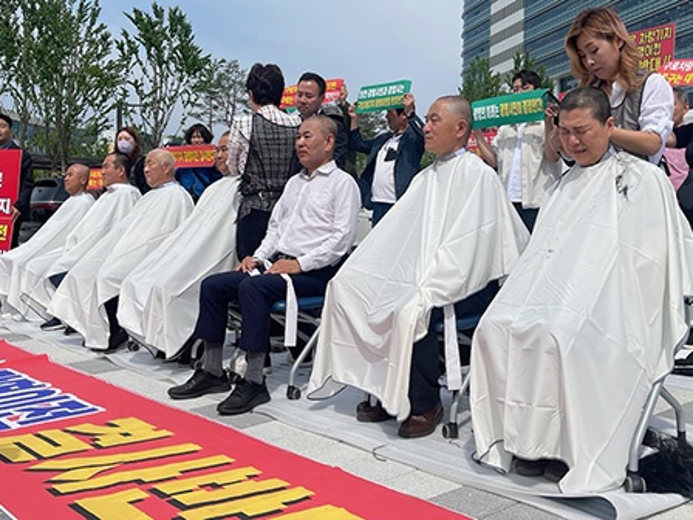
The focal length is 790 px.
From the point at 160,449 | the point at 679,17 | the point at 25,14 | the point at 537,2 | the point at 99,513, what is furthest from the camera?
the point at 537,2

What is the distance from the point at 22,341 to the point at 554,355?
15.1ft

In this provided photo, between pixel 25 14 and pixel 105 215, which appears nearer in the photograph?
pixel 105 215

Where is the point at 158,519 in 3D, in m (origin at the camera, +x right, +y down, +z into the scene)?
(-0.59, 0.81, 2.49)

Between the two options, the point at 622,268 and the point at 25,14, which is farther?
the point at 25,14

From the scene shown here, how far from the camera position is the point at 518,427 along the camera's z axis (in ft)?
8.91

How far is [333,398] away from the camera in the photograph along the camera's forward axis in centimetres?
418

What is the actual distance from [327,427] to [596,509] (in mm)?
1369

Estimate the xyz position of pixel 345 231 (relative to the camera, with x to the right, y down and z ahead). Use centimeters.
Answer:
(0, -15, 428)

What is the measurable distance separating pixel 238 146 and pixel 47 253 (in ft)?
9.22

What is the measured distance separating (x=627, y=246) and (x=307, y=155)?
202 cm

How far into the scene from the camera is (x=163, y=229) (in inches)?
219

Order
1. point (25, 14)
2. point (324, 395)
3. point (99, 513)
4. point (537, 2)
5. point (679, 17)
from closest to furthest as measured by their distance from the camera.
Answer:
1. point (99, 513)
2. point (324, 395)
3. point (25, 14)
4. point (679, 17)
5. point (537, 2)

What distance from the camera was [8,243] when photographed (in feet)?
25.2

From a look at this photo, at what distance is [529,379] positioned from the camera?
8.86 feet

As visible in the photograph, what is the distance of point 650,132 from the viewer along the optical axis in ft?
9.98

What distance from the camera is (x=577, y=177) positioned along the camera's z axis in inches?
120

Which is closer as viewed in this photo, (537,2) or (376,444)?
(376,444)

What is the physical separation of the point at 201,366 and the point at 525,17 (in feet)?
229

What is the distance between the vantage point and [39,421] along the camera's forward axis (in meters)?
3.68

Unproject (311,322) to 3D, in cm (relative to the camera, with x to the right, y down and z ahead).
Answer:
(-19, 34, 427)

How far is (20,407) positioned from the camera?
3.95 metres

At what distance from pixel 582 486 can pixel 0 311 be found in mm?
6185
